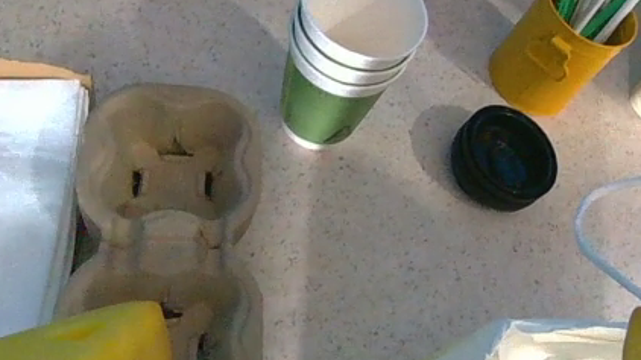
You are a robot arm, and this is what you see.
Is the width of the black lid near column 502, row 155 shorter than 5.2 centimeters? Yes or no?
no
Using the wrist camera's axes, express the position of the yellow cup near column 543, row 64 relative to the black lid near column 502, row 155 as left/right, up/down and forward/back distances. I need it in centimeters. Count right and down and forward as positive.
(+4.0, -8.1, +1.5)
